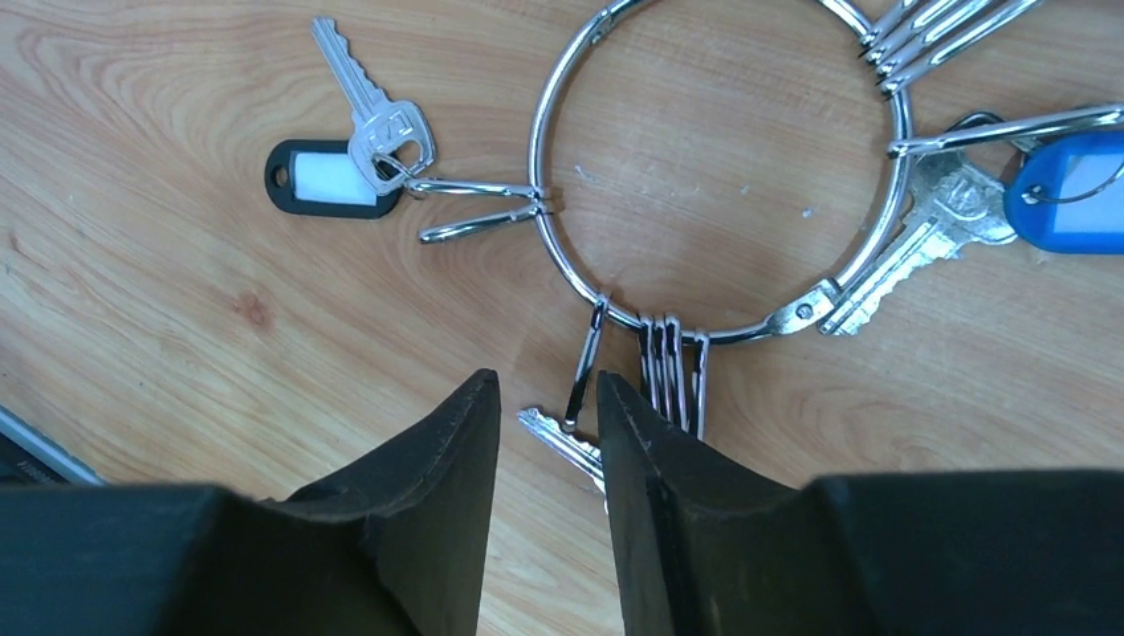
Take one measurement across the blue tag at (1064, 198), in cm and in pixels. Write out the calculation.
Physical span ≈ 2.1 cm
Opposite edges: (1064, 138), (1064, 252)
Apparent span = 252 − 138 = 114 px
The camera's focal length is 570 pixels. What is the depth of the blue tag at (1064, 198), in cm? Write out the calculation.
Depth = focal length × physical span / apparent span = 570 × 2.1 / 114 = 10.5 cm
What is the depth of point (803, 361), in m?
0.132
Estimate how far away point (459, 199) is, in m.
0.155
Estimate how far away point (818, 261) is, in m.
0.126
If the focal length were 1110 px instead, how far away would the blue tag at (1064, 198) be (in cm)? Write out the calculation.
Depth = focal length × physical span / apparent span = 1110 × 2.1 / 114 = 20.4 cm
